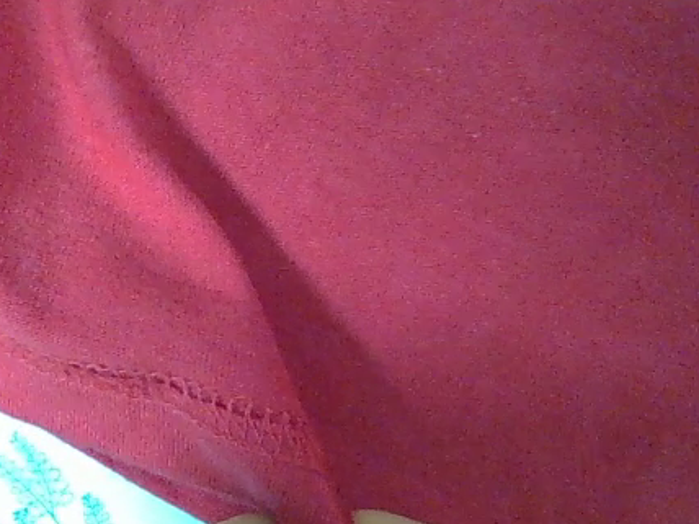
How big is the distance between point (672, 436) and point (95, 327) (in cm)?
9.5

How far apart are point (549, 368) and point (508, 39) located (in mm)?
52

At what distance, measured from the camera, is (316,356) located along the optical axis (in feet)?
0.341

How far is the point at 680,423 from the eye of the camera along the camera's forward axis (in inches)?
4.20

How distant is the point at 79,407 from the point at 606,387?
0.085 metres

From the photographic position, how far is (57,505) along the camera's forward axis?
0.103 m

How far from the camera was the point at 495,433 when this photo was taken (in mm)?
105

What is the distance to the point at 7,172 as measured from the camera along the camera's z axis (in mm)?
95

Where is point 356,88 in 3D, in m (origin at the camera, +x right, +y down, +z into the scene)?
(0.001, -0.027, 0.101)

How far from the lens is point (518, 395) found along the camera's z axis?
0.346 ft

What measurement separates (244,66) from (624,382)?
7.9 cm

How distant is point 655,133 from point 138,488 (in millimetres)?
103

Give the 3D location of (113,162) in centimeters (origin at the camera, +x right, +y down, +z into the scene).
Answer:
(-3.6, -1.5, 9.6)

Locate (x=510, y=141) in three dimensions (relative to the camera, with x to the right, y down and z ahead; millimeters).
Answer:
(25, -19, 103)

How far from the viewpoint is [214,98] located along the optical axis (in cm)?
9.9

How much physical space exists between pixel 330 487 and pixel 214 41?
0.070m

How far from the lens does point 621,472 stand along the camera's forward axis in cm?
10.6

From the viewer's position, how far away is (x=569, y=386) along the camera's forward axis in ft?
0.347
